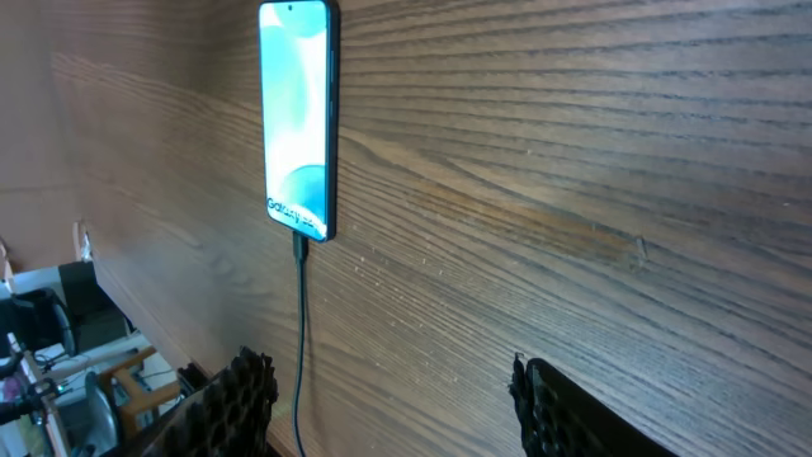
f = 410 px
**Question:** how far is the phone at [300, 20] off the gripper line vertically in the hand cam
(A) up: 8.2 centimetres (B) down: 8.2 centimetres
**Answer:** (A) up: 8.2 centimetres

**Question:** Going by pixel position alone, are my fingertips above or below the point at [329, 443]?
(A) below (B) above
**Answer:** (B) above

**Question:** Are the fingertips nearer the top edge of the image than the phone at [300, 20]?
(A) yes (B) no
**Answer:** (B) no

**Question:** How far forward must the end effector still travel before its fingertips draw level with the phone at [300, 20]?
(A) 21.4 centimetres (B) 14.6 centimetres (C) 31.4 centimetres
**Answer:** (A) 21.4 centimetres

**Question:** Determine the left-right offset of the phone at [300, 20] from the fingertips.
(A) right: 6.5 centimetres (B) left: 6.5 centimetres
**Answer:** (B) left: 6.5 centimetres

